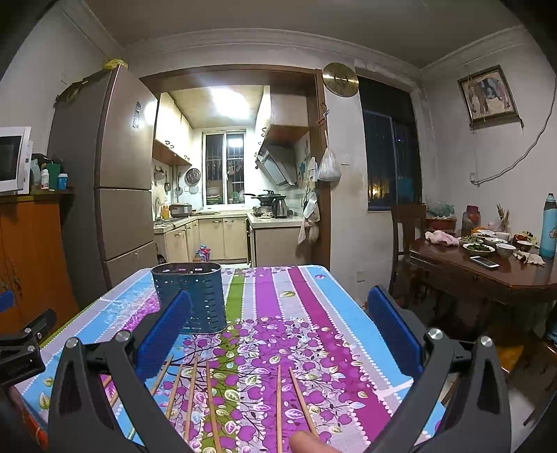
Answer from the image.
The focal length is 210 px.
Pixel (240, 59) vs pixel (252, 243): is the first one farther from the camera? True or false?
False.
Which of pixel (250, 207) or pixel (345, 194) is the shorter distance from the camera?
pixel (345, 194)
Now determine: pixel (170, 112) or pixel (261, 68), which is farther from the camera?
pixel (170, 112)
How far away does pixel (392, 369) sit from the point where this was shot? I need it in m. Just the number.
0.27
How far is pixel (252, 243) from pixel (250, 207)? I need it in m. Just the number.
1.68
